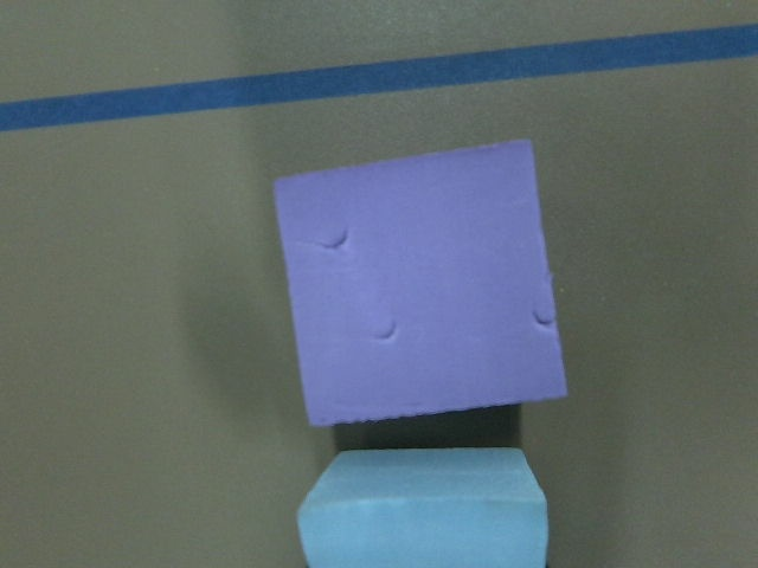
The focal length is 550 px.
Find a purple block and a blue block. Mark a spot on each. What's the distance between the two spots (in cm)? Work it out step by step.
Purple block: at (419, 275), depth ≈ 12.8 cm
Blue block: at (458, 508), depth ≈ 13.4 cm
Offset in the image plane ≈ 5.8 cm
Depth offset = 13.4 − 12.8 = 0.6 cm
Straight-line distance = √(offset in the image plane² + depth offset²) = √(5.8² + 0.6²) = 5.8 cm
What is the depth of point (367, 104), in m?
0.188
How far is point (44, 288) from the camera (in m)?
0.201
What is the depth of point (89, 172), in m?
0.197
